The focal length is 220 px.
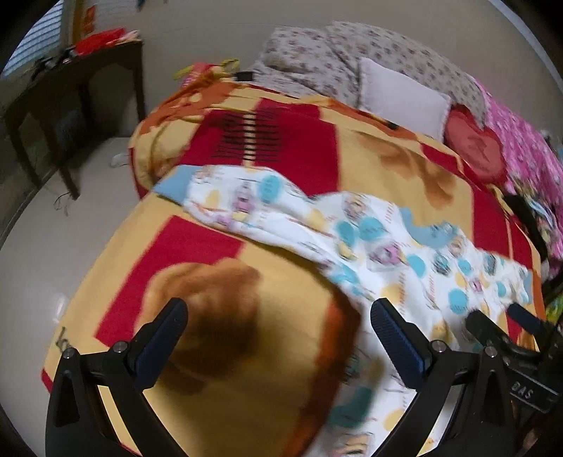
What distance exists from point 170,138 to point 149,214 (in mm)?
214

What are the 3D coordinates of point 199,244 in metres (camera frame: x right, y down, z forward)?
(-0.078, 0.008, 0.200)

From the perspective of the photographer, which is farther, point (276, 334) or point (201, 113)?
point (201, 113)

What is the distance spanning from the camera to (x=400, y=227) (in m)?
0.218

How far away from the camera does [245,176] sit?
0.211m

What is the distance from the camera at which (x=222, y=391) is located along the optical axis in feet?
0.409

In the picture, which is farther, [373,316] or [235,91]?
[235,91]

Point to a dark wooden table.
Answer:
(70, 88)

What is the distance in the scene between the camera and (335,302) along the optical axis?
0.596 feet

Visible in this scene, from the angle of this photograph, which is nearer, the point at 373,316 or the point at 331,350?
the point at 373,316

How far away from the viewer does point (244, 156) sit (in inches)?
11.56

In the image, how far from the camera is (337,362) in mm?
149

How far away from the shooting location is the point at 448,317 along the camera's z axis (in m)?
0.169

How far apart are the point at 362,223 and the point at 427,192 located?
0.148 meters

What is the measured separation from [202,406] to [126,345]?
3.84 inches

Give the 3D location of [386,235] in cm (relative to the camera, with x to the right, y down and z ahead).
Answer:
(10.4, -0.1, 19.3)

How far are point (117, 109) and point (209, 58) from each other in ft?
2.944

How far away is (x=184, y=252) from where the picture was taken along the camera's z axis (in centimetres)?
19.3
